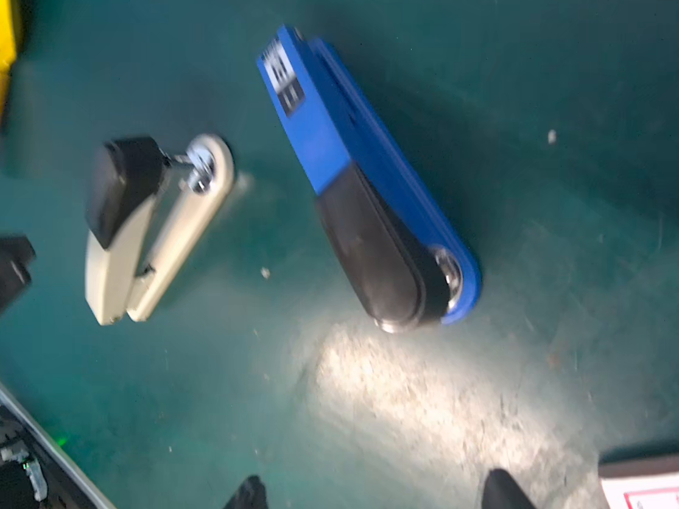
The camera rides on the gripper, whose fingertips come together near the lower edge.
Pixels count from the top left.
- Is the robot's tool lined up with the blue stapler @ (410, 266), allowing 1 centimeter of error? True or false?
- False
